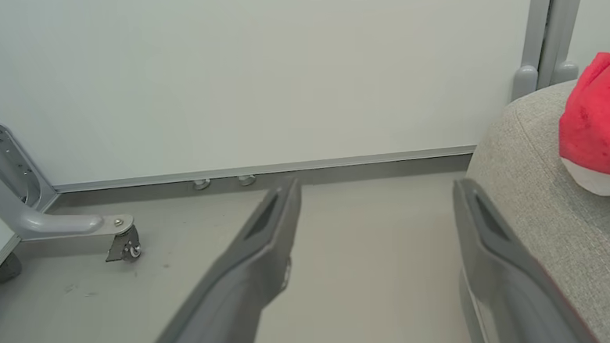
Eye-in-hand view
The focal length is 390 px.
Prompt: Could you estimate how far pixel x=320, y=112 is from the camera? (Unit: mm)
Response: about 702 mm

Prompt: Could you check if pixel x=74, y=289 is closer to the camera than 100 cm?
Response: yes

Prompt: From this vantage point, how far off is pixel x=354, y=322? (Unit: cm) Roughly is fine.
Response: about 58 cm

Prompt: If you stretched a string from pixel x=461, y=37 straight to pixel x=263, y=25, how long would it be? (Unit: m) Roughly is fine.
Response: about 0.32 m

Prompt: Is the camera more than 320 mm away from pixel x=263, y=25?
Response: yes

